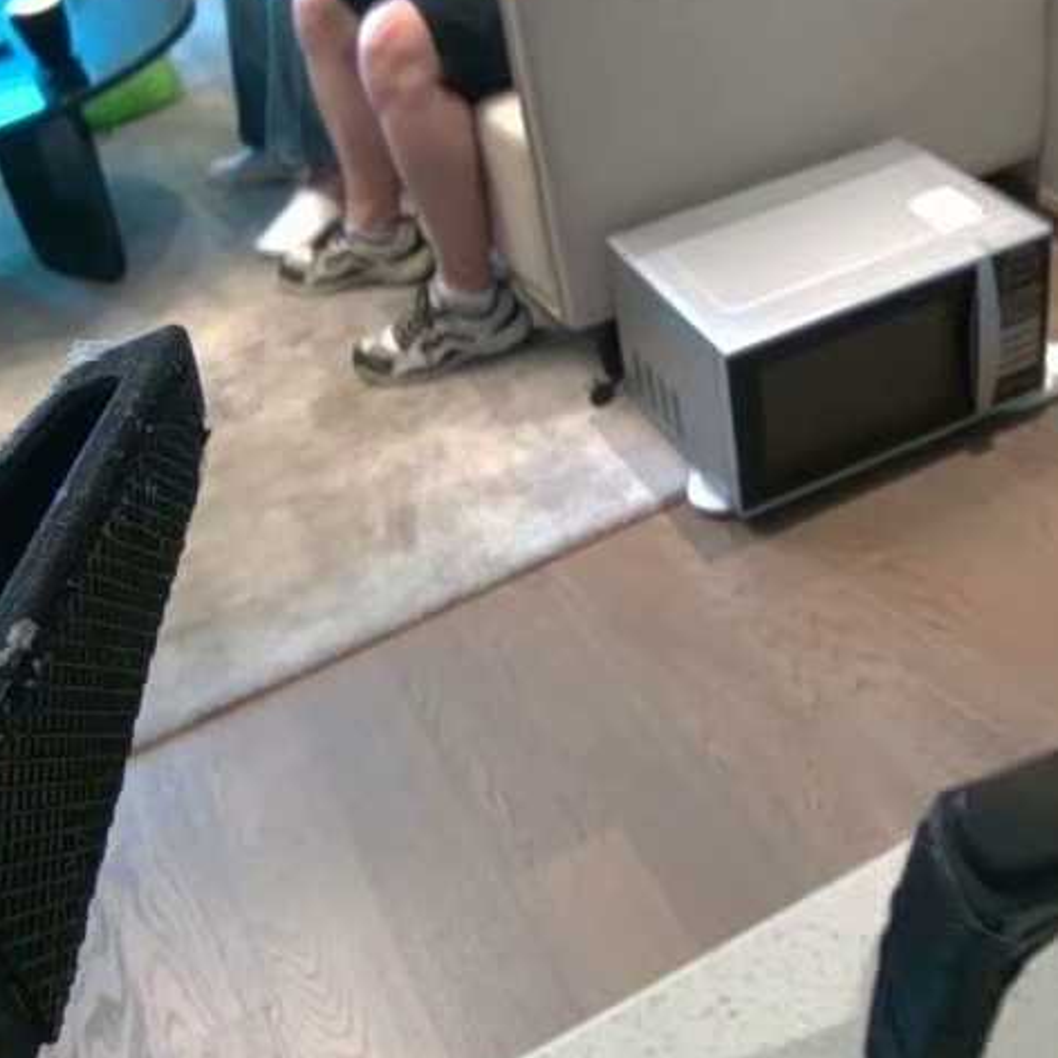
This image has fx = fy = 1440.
Give me the range from the camera to the microwave at <828, 299>.
Around 1.71 meters.

How wide is the microwave at <828, 299> from the gripper's point of view?
Around 0.57 meters.

